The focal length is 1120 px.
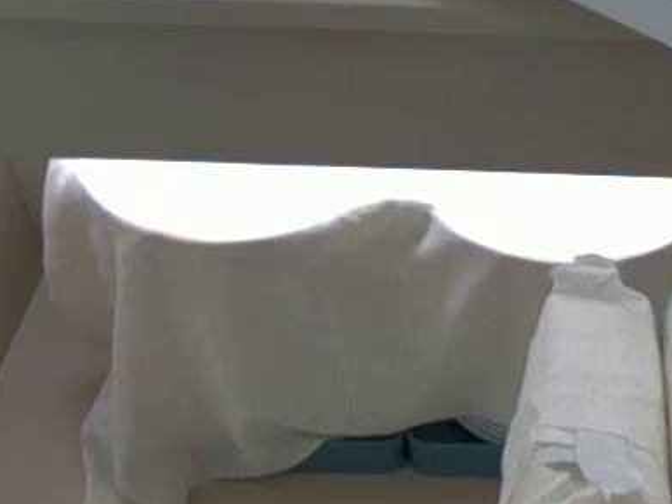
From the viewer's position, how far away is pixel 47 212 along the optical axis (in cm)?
95.6

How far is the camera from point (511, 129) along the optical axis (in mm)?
613

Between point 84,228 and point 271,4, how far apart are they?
397mm

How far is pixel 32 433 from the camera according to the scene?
1043 mm

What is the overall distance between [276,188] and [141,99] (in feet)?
0.813

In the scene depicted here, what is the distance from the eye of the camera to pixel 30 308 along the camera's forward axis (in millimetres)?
1156

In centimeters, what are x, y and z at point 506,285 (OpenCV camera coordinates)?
(12.2, 2.4, 81.1)

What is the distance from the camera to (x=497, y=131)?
2.014 ft

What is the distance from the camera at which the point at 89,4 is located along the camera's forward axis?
0.597 metres

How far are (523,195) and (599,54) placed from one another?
26.8cm

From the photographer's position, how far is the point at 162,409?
92.8cm

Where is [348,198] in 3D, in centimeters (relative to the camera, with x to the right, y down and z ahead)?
(1.1, -3.7, 85.4)

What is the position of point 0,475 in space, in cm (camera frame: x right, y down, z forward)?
(-28.0, 19.3, 101.2)

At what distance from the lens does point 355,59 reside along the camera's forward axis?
597 mm

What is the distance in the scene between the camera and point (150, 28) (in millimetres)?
604

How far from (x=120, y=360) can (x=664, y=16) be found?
0.559 meters
